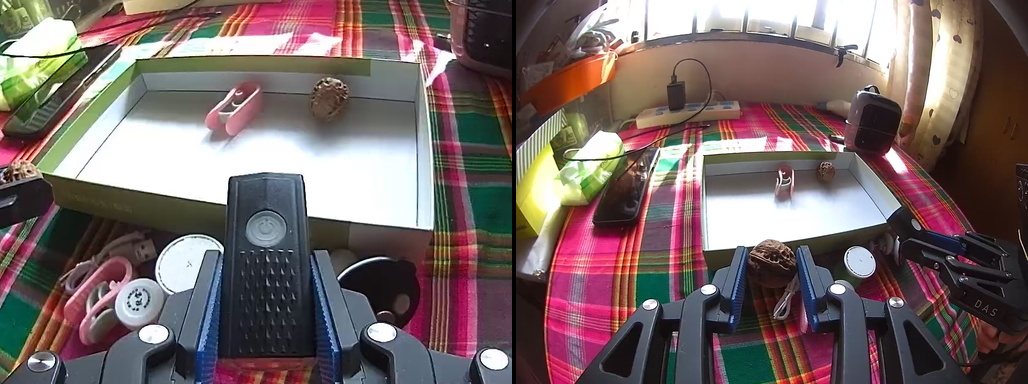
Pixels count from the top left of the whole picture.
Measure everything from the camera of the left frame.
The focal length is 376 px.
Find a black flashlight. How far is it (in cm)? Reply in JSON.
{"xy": [266, 264], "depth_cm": 10.9}
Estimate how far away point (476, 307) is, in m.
0.15
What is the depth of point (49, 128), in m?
0.32
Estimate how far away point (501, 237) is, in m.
0.18
